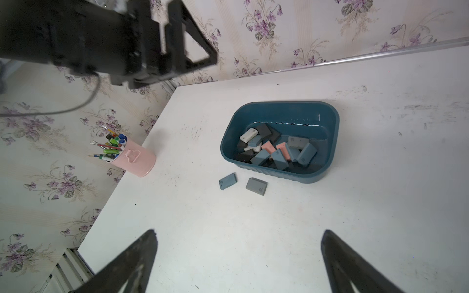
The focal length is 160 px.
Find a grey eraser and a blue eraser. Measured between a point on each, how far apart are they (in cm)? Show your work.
Grey eraser: pixel (256, 185), depth ≈ 37.5 cm
Blue eraser: pixel (310, 151), depth ≈ 35.1 cm
Difference across the image ≈ 13.4 cm
Depth difference = 37.5 - 35.1 = 2.4 cm
Total distance = √(difference across the image² + depth difference²) = √(13.4² + 2.4²) = 13.6 cm
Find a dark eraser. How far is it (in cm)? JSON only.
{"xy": [264, 131], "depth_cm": 42.3}
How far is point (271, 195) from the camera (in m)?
0.358
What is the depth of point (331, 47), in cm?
47.6
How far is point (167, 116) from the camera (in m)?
0.720
